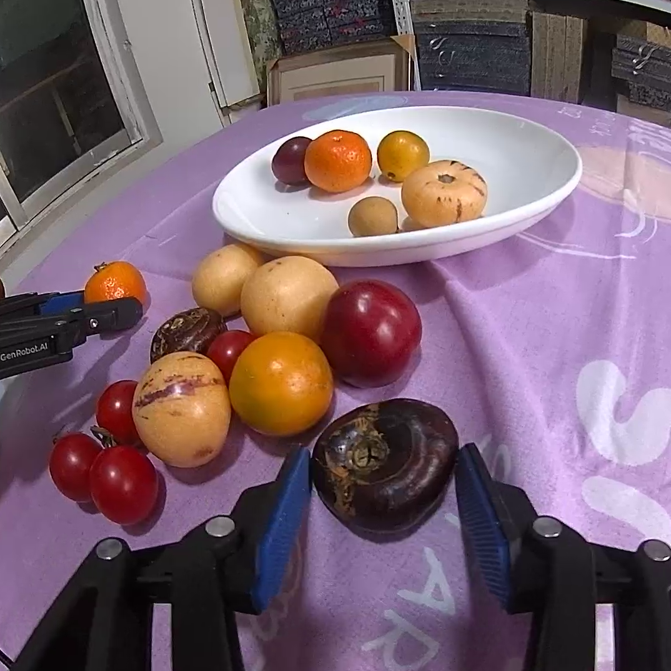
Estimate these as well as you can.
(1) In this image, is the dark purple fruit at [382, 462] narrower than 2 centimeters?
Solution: no
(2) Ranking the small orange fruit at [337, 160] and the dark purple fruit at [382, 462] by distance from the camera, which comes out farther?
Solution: the small orange fruit
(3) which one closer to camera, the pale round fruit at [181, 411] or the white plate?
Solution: the pale round fruit
